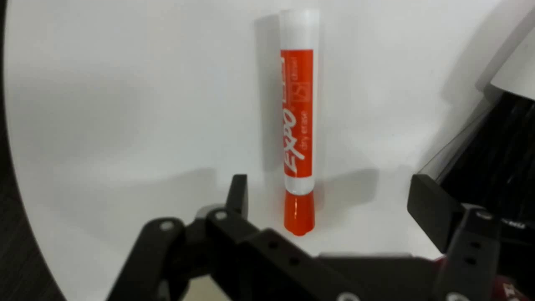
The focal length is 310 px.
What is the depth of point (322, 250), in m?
0.200
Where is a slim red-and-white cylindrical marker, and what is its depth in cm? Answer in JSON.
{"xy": [298, 20], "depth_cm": 13.6}
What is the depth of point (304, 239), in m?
0.197
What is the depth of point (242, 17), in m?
0.149
